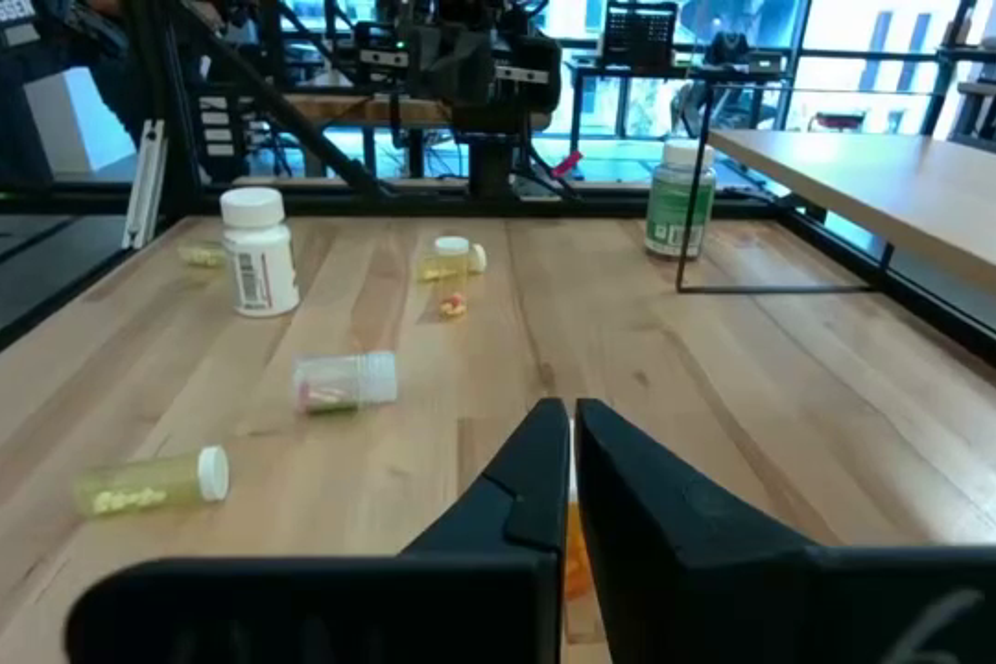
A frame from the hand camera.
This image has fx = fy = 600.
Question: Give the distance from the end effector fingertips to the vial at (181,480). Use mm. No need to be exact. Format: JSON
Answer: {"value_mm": 261}

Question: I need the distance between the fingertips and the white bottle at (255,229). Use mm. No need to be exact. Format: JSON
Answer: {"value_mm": 414}

